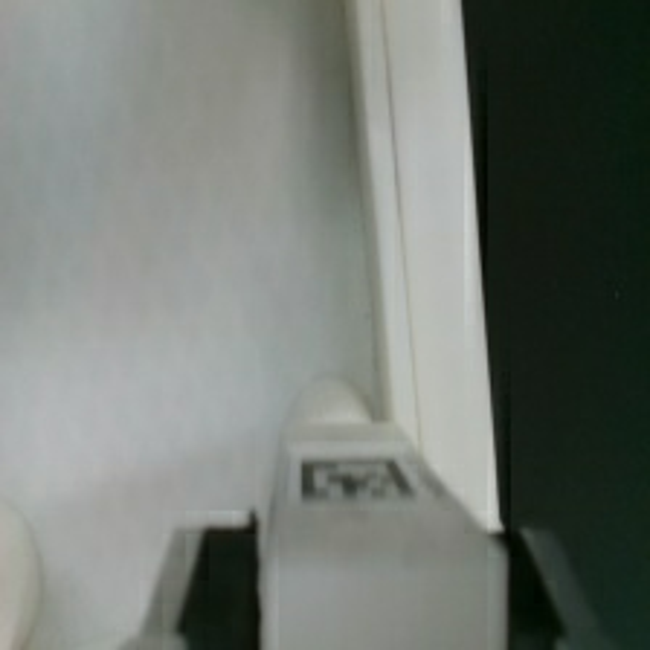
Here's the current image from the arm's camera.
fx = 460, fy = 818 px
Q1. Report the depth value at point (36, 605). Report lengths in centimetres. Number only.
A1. 15.2

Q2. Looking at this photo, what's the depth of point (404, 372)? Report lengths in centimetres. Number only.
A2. 13.0

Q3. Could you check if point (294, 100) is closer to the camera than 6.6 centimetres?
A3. No.

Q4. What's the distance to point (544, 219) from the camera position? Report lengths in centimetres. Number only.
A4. 15.7

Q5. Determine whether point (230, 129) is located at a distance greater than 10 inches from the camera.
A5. No.

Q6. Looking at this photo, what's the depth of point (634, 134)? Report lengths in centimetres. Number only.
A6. 15.7

